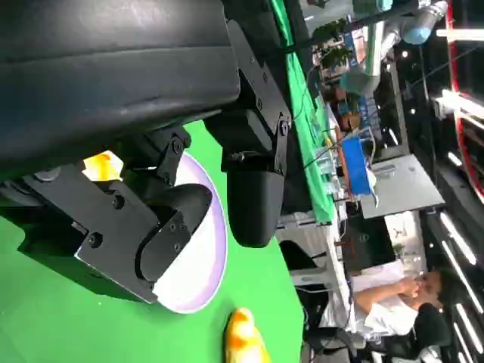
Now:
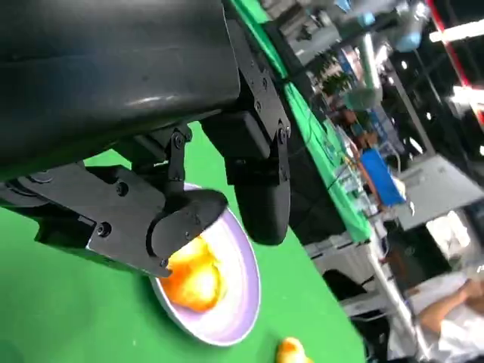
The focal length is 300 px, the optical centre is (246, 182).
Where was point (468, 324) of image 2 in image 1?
[395, 309]
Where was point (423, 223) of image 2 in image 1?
[383, 216]
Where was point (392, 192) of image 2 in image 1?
[363, 182]
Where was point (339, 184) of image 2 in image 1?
[316, 164]
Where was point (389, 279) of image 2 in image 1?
[339, 260]
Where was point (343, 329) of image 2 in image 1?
[291, 301]
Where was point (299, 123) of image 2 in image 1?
[292, 95]
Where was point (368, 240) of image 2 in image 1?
[330, 223]
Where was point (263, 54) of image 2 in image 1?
[273, 17]
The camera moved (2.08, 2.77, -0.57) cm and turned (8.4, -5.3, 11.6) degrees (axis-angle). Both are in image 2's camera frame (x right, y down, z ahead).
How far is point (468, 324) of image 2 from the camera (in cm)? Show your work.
In image 1: (395, 309)
Lens distortion: small
With the camera's turn undone = (395, 309) rotated by (-8.4, 5.3, -11.6) degrees = (475, 333)
Parallax in y = 333 − 324 = 9 px, too small to triangulate
Depth ≈ 129.9 cm
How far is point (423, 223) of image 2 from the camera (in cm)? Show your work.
In image 1: (383, 216)
Lens distortion: small
With the camera's turn undone = (383, 216) rotated by (-8.4, 5.3, -11.6) degrees = (430, 231)
Parallax in y = 231 − 223 = 8 px, too small to triangulate
Depth ≈ 134.3 cm
